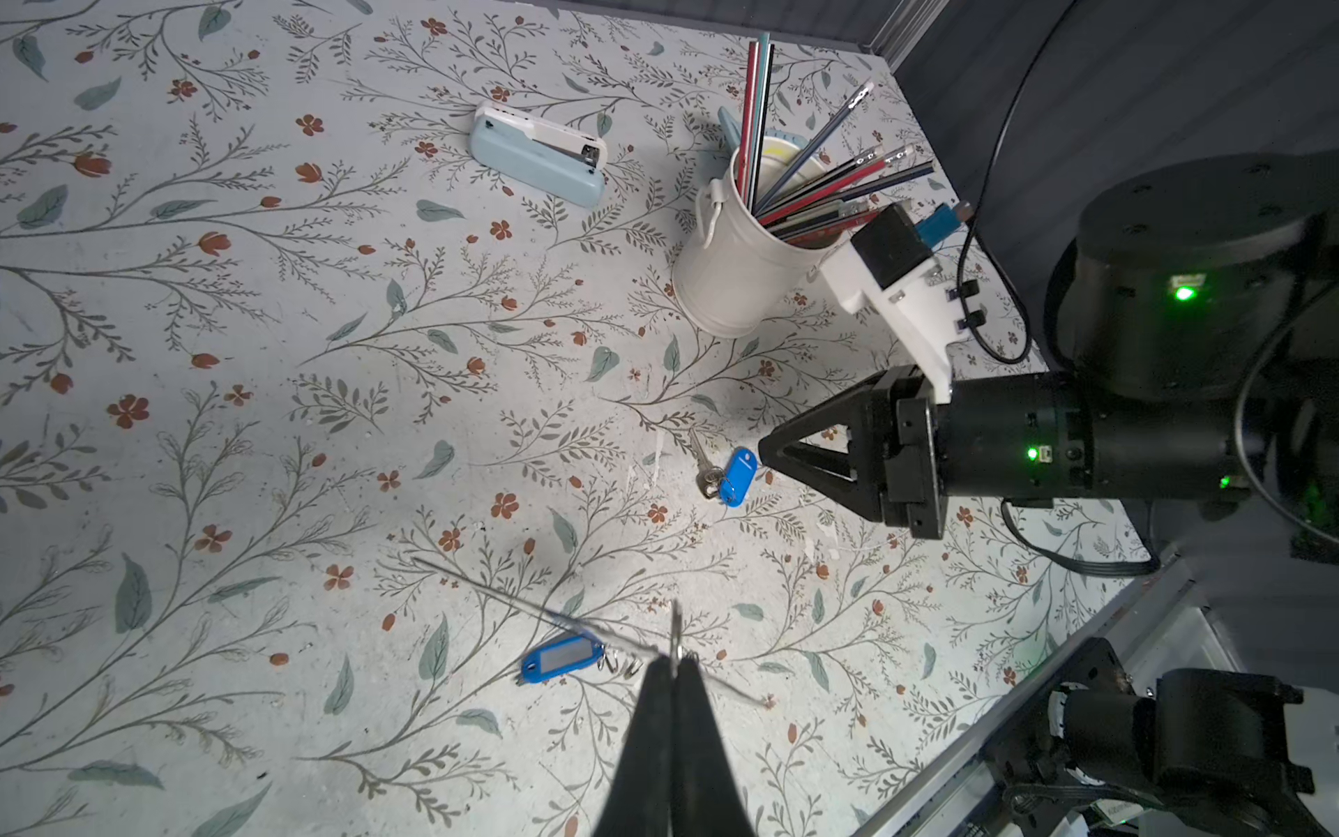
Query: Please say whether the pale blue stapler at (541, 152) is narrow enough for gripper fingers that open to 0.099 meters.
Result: Yes.
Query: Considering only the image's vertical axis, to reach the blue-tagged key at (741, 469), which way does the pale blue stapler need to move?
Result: Down.
